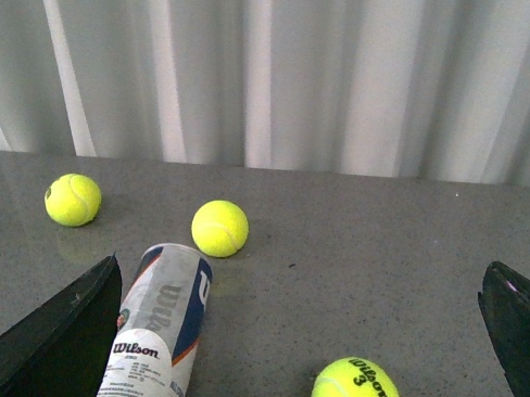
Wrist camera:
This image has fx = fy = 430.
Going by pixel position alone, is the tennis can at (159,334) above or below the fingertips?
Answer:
Below.
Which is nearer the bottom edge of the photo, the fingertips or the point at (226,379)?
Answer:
The point at (226,379).
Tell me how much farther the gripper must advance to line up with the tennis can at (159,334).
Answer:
158mm.
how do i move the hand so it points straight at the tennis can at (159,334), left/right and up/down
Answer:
Left 88mm, down 213mm.
